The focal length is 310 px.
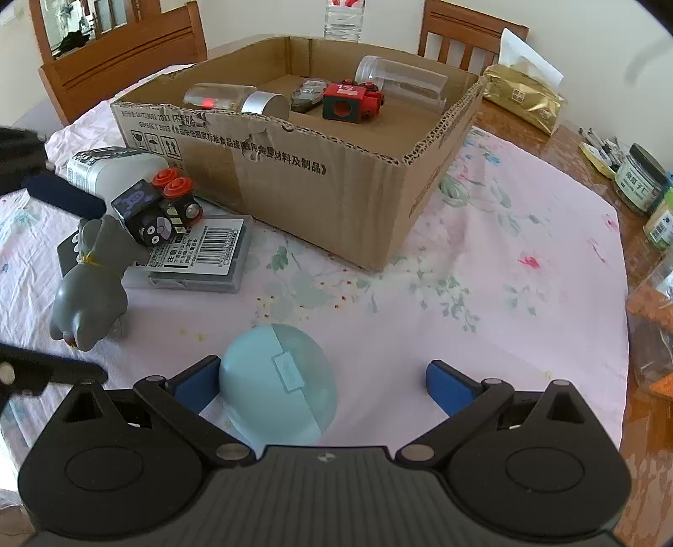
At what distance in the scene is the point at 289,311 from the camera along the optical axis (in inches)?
6.58

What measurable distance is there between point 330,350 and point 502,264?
132 millimetres

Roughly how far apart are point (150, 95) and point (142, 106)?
7.2 centimetres

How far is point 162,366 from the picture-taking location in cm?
14.7

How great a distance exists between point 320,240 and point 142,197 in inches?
4.49

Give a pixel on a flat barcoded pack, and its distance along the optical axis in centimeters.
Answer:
[202, 252], 17.6 centimeters

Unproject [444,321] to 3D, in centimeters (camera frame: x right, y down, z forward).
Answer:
(6.6, 1.8, 16.5)

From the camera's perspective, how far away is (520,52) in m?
0.279

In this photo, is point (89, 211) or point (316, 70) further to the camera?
point (316, 70)

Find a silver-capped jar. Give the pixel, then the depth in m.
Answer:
(235, 99), 0.201 m

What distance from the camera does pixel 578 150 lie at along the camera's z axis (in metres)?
0.320

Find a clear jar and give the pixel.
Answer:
[400, 81]

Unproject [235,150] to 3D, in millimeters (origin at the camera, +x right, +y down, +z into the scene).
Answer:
(-49, -75, 154)

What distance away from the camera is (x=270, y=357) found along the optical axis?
4.80 inches

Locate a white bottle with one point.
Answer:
(104, 168)

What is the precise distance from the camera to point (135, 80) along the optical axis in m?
0.466

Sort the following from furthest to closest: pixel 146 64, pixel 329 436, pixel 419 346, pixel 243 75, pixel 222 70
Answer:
pixel 146 64
pixel 243 75
pixel 222 70
pixel 419 346
pixel 329 436

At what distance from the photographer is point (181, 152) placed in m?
0.181

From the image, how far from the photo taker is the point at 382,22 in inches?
34.95

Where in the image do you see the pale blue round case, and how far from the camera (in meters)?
[278,378], 0.116 meters

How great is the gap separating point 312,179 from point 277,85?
0.867 feet

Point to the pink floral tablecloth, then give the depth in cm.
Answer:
(526,235), 20.5 cm

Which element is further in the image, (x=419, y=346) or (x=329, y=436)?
(x=419, y=346)
